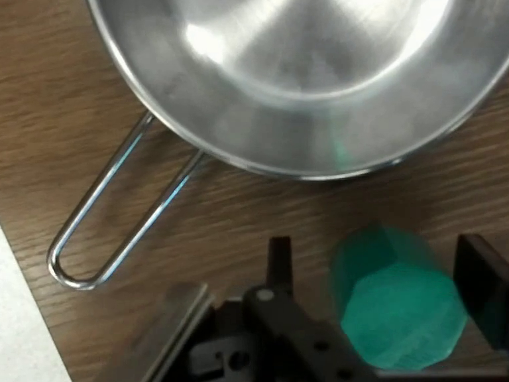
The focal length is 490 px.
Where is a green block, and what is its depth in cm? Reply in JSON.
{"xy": [397, 300], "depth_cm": 13.9}
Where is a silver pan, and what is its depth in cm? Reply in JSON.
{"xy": [309, 71], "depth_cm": 16.9}
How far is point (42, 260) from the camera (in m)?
0.192
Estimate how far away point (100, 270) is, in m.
0.174
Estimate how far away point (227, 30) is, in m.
0.166
